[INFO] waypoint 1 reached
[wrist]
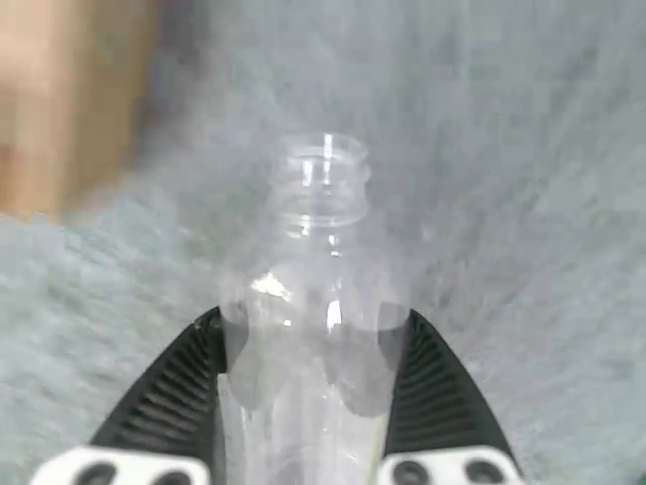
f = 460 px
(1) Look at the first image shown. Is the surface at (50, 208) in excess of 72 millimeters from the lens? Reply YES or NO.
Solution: YES
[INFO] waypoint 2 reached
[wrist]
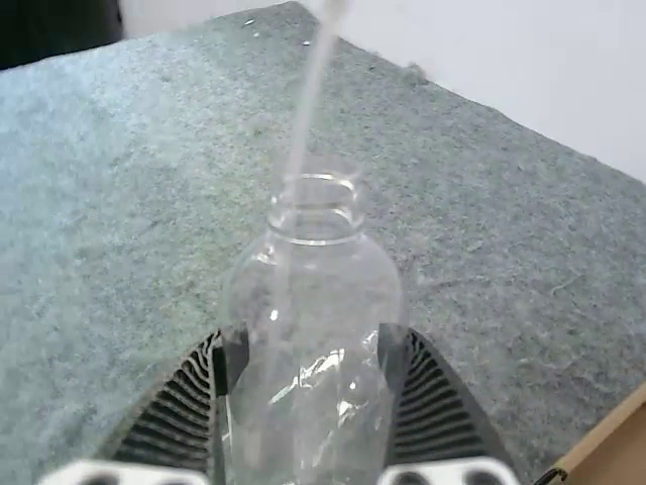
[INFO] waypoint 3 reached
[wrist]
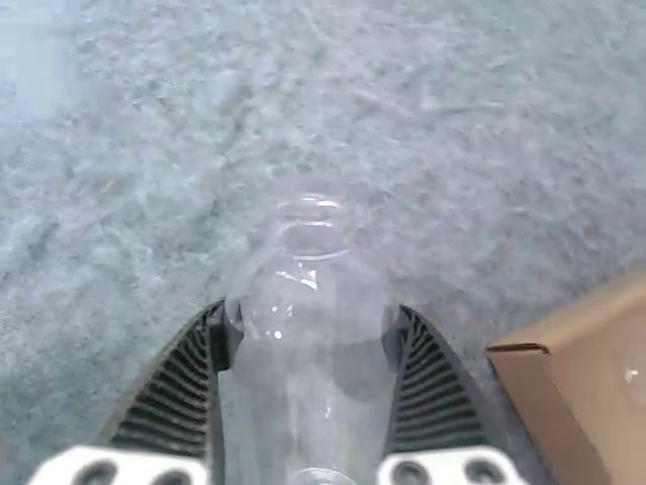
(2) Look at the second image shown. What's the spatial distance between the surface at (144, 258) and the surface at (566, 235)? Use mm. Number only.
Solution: 284
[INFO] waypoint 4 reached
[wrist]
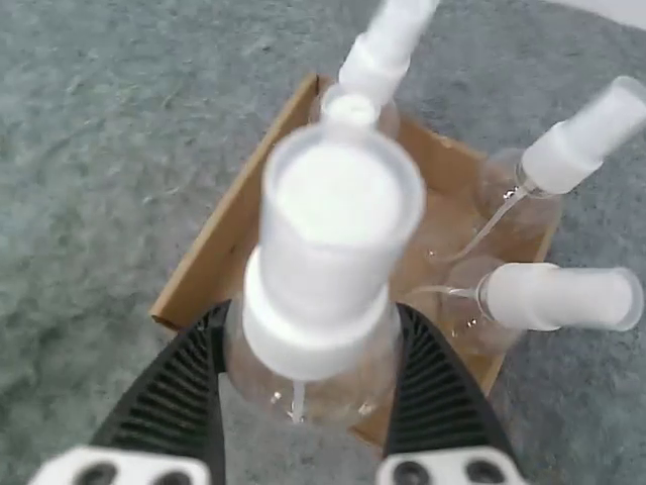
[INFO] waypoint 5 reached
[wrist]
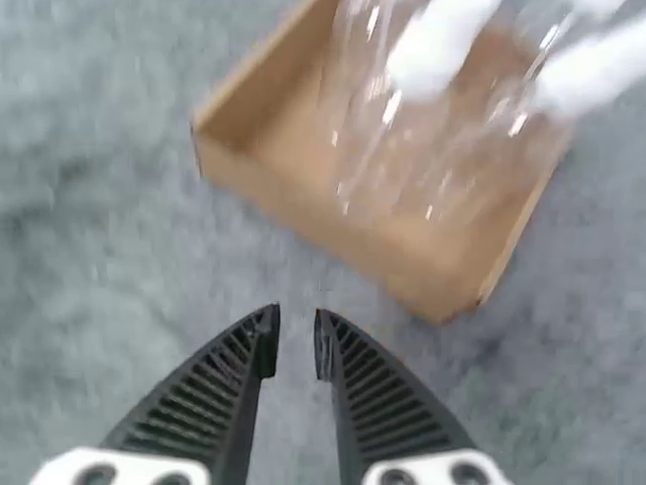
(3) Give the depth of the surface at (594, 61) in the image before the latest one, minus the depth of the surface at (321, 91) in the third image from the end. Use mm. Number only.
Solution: 82
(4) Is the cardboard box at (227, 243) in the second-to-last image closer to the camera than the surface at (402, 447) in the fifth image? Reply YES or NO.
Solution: NO
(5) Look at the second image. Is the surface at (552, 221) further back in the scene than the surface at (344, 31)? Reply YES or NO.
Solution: NO
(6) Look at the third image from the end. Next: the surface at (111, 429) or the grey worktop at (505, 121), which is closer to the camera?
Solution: surface at (111, 429)
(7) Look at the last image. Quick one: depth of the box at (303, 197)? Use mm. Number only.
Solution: 206
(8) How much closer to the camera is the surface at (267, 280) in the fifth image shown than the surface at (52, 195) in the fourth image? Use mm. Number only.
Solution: 50
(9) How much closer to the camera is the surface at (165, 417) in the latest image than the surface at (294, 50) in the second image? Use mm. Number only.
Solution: 405
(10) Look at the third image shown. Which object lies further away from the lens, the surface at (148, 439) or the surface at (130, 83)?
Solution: surface at (130, 83)
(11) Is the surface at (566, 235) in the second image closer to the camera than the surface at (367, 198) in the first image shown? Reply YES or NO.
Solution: NO
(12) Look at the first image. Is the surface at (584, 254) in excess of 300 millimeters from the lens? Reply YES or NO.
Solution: NO
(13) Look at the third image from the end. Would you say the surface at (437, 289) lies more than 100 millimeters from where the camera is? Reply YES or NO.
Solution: YES
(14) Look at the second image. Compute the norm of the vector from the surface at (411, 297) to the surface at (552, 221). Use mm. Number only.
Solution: 124
